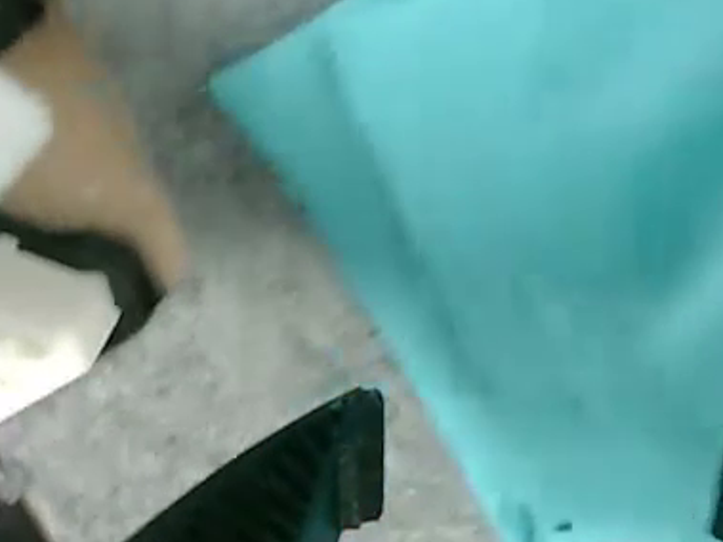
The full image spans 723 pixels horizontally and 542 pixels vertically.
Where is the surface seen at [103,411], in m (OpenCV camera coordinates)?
(-0.051, 0.028, 0.176)

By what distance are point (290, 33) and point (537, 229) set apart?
0.048m

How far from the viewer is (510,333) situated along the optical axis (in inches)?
5.88

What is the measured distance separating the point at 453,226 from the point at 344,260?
2.0 centimetres

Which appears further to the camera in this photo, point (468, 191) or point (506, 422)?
point (506, 422)

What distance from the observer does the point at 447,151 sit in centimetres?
13.0

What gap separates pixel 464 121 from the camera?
12.6 cm

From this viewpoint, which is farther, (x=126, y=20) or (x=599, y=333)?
(x=599, y=333)

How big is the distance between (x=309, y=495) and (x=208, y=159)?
56 mm

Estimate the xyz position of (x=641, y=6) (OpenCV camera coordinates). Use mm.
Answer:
(37, -35, 112)

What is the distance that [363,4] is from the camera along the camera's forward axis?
118 mm

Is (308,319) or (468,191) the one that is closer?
(468,191)

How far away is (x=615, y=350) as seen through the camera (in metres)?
0.148

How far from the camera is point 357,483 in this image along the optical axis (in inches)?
4.63

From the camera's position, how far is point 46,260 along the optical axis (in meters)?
0.151

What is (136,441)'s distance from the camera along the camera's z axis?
18.1 cm

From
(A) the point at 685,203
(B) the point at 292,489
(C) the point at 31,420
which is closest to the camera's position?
(B) the point at 292,489

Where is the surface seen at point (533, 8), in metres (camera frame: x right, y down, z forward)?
(0.023, -0.035, 0.115)

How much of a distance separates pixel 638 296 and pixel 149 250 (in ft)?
0.276

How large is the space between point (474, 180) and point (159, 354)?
0.230ft

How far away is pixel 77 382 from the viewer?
0.171 m

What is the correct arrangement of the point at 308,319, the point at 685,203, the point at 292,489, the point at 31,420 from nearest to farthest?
the point at 292,489 < the point at 685,203 < the point at 308,319 < the point at 31,420
